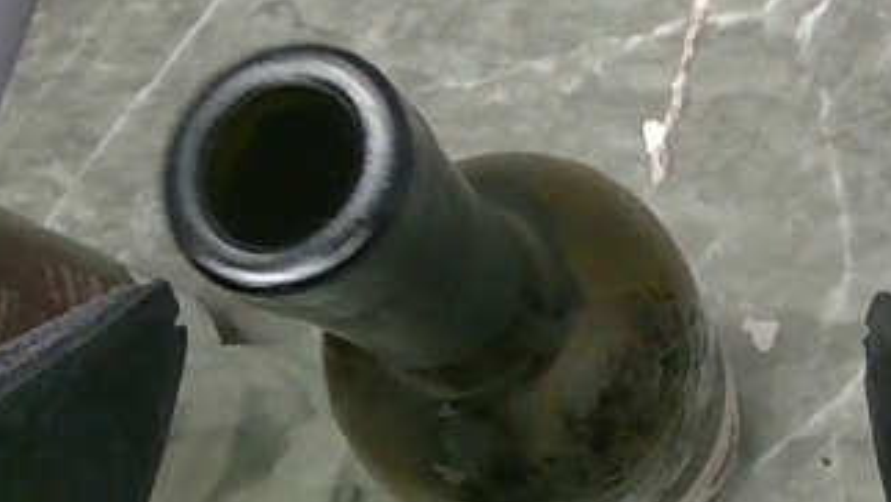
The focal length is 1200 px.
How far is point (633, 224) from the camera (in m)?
0.22
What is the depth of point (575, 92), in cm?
44.7
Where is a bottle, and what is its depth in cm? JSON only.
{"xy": [533, 406], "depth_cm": 20.4}
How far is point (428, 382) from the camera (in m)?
0.18
